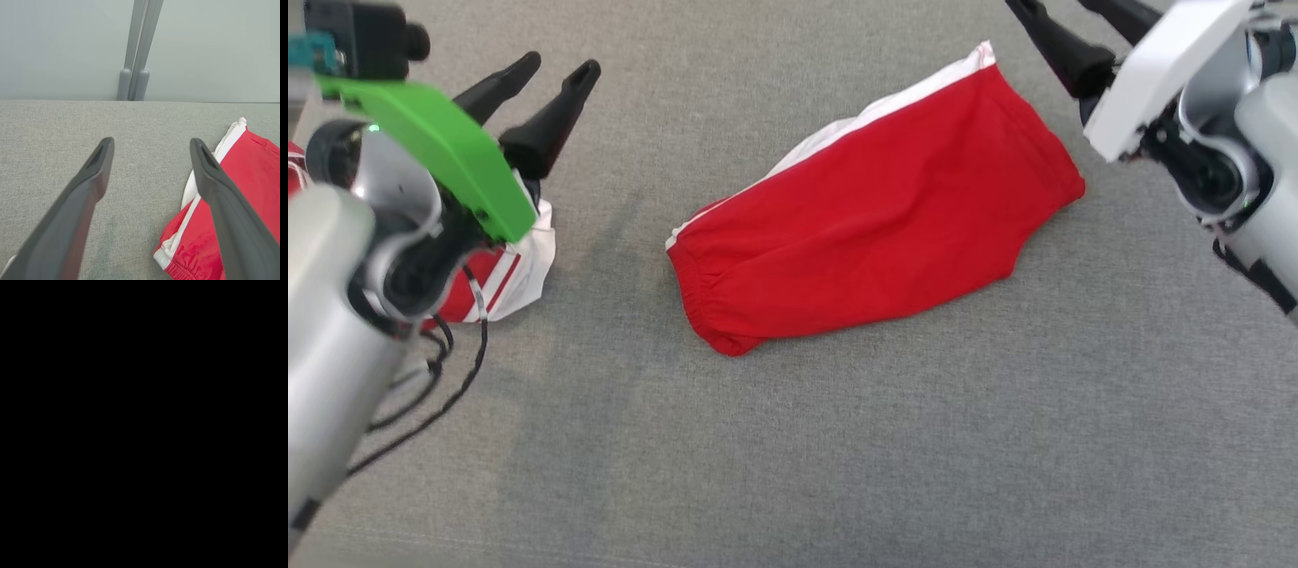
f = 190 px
> is the surface at [126, 112] behind the garment located at [259, 187] depth-wise
yes
> Does the surface at [180, 184] lie farther from the camera than the surface at [18, 43]?
no
> What's the z-distance of the surface at [244, 49] from the camera? Tell me briefly.
It's roughly 67.8 cm from the lens.
> Check which of the surface at [192, 28] and the surface at [19, 108] is farther from the camera. Tell me briefly.
That's the surface at [192, 28].
> Is the separation between the surface at [23, 98] and the camera under 30 cm?
no
> Give the 3D distance separating the surface at [126, 112] and the garment located at [259, 187]. Tell me briefly.
Best guess: 26.1 cm.
